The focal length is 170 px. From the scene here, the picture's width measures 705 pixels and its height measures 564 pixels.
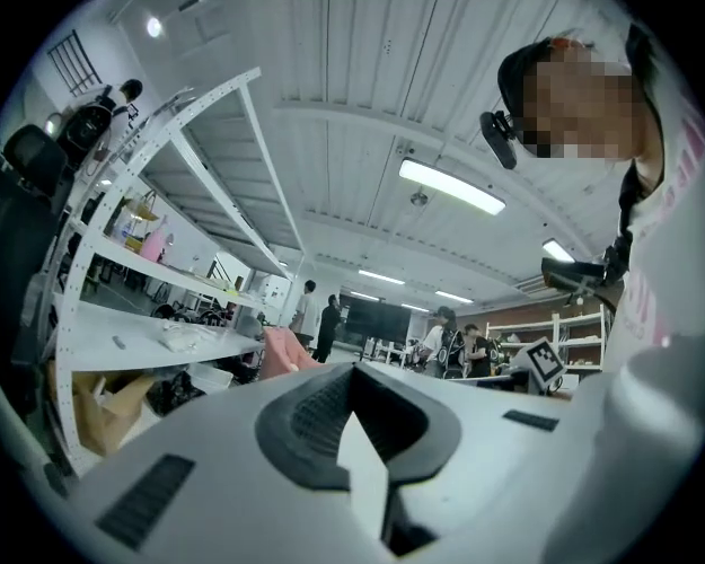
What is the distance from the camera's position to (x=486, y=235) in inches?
88.98

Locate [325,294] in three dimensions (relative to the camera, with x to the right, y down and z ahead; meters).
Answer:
(-0.813, 0.391, 5.000)

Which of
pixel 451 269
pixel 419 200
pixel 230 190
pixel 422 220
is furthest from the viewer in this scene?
pixel 451 269

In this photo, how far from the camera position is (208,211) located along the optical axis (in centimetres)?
78.7

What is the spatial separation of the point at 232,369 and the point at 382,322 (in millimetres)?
2539

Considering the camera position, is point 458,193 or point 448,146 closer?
point 448,146

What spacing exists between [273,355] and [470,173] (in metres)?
2.617

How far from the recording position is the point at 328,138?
1523 mm

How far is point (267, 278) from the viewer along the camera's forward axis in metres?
2.053

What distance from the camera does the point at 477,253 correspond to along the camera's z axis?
2.771 metres

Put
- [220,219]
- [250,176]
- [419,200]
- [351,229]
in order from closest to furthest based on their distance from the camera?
[220,219], [250,176], [419,200], [351,229]

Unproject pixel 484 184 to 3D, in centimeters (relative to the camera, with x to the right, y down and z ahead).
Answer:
(154.7, -113.2, 149.5)

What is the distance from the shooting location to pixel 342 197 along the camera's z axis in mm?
2461

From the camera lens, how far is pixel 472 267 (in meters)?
3.025

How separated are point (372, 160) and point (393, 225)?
126.2 centimetres

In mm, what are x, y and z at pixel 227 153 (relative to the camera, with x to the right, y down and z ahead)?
(-846, -862, 801)

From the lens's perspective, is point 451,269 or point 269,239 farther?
point 451,269

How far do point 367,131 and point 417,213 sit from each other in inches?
54.87

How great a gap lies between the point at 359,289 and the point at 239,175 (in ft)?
14.141

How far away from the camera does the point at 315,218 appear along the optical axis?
115.86 inches

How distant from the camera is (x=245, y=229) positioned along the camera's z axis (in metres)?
0.887

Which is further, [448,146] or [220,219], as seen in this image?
[448,146]

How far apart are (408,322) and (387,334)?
468mm
